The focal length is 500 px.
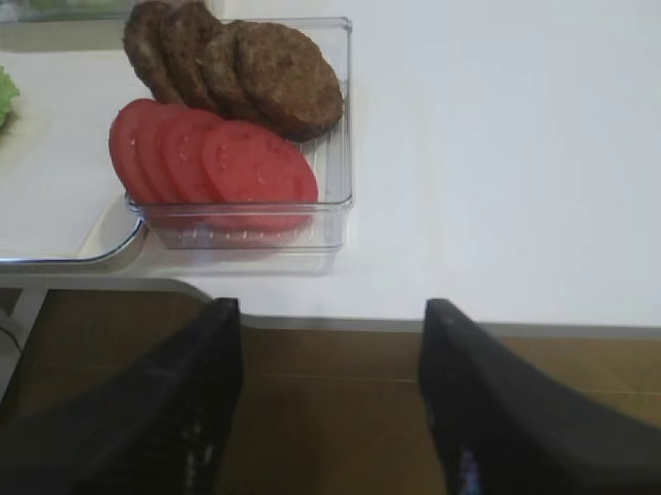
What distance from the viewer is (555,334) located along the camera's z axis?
30.2 centimetres

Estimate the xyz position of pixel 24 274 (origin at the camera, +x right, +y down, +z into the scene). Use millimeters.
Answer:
(-189, 26, 311)

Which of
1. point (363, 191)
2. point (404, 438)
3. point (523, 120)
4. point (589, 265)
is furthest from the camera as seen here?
point (404, 438)

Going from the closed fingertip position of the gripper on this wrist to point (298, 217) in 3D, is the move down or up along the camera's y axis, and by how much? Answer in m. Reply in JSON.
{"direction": "up", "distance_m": 0.034}

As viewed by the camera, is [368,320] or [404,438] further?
[404,438]

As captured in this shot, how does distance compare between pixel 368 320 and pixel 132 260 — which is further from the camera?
pixel 132 260

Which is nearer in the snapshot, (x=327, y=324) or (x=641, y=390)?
(x=327, y=324)

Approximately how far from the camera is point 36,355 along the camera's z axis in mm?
1190

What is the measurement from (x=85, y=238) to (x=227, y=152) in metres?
0.112

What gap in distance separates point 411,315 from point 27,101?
36.0cm

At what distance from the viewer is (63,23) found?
0.448 m

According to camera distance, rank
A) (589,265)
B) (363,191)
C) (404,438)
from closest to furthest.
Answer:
(589,265) < (363,191) < (404,438)

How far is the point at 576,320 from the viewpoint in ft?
0.969

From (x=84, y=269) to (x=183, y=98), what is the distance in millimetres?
128

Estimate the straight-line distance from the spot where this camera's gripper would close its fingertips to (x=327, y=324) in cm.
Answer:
18.4

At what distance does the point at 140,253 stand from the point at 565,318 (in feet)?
0.868

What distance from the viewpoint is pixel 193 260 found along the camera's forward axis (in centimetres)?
32.5

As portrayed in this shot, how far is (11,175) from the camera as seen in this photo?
0.372 metres

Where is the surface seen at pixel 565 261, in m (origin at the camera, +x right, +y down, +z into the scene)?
(0.146, 0.019, 0.319)

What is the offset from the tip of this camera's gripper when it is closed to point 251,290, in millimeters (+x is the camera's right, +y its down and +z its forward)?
(-50, 11, 190)

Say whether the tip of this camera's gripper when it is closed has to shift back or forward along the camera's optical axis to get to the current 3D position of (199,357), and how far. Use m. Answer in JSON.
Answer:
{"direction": "back", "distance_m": 0.033}

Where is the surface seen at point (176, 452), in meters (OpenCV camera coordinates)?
(-0.024, 0.033, 0.076)

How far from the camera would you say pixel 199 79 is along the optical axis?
0.342 m

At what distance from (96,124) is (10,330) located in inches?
38.29

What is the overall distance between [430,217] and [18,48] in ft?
1.319

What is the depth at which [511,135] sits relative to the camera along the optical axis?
0.385 m

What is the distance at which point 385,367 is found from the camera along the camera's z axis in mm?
1178
